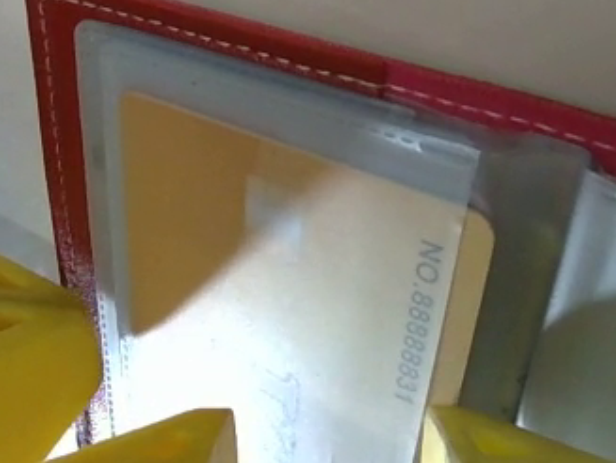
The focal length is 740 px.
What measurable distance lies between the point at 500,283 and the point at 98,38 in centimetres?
6.3

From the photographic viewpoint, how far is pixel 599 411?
8.7 cm

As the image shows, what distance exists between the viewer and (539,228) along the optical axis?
80 millimetres

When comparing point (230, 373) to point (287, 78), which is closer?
point (287, 78)

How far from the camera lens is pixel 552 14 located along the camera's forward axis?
0.075 meters

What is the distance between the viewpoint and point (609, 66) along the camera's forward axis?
0.074 meters

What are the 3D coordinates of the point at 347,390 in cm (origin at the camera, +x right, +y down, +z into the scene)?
(0.5, 2.1, 10.0)

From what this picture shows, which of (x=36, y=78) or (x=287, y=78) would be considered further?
(x=36, y=78)

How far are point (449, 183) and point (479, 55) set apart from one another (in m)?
0.015

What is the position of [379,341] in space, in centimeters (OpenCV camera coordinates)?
(0.9, 1.4, 9.3)

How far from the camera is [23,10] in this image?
0.120 meters

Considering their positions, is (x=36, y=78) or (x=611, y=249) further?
(x=36, y=78)

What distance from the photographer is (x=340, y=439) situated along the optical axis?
10.6 cm

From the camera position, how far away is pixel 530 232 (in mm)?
80

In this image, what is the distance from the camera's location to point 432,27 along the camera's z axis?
8.2 centimetres

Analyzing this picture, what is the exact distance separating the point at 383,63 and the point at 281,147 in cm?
1.6

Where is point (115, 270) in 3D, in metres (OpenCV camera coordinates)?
(-0.030, 0.006, 0.119)

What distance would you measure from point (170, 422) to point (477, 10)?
58 mm

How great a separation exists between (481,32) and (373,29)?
0.013 metres

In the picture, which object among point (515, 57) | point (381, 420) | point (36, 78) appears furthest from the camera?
point (36, 78)

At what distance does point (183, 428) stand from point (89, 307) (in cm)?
5.3

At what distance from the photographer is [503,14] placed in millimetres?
77

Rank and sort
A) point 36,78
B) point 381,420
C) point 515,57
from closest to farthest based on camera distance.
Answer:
point 515,57 → point 381,420 → point 36,78
